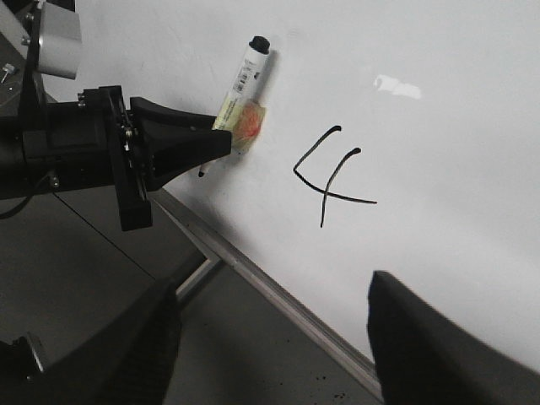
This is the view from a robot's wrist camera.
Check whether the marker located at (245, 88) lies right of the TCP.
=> No
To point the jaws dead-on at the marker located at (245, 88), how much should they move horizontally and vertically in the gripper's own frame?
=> Left 2 cm / up 4 cm
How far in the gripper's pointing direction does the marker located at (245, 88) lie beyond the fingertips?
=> 22 cm
